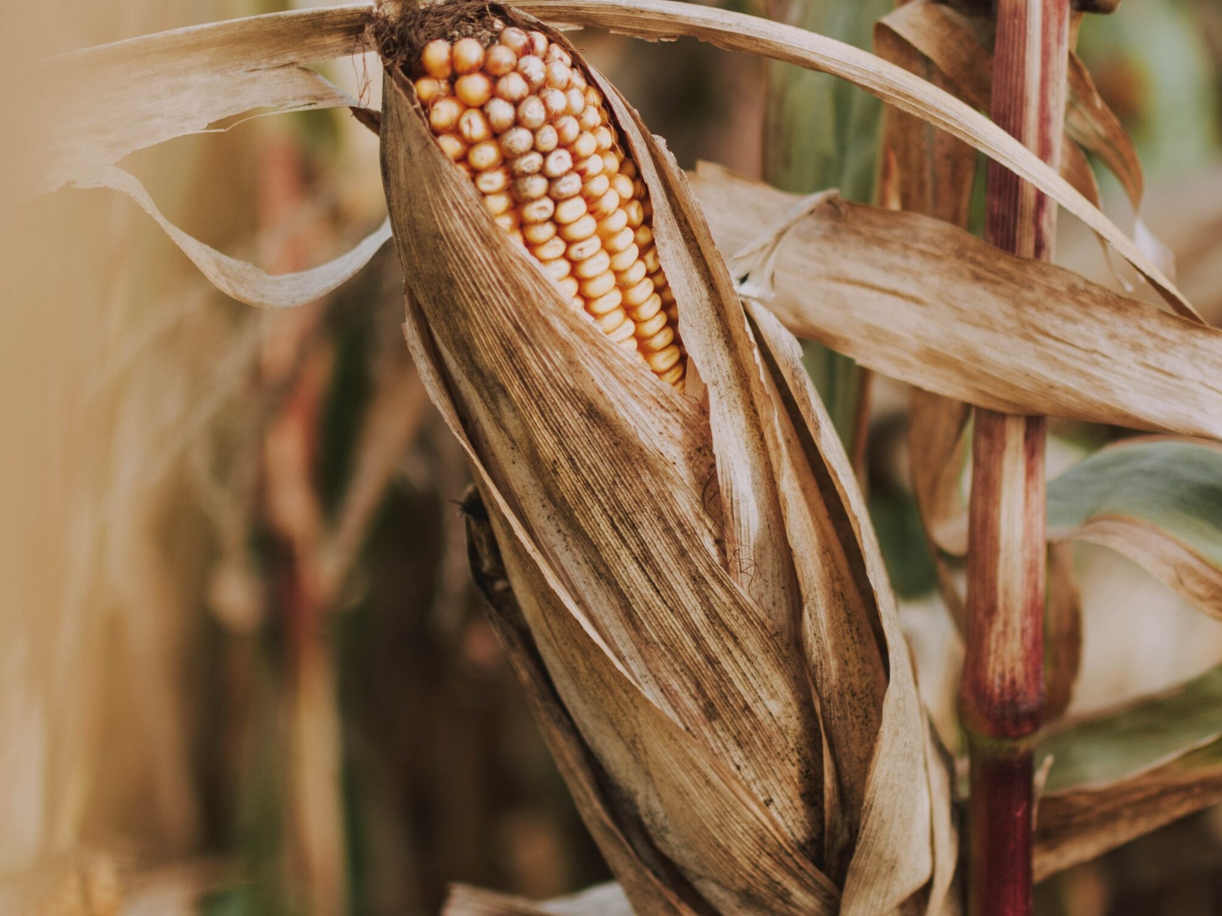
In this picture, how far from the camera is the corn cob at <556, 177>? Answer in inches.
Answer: 8.2 inches
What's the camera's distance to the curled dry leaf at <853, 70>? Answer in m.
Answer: 0.234 metres
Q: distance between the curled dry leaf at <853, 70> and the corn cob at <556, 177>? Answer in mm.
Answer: 65 millimetres
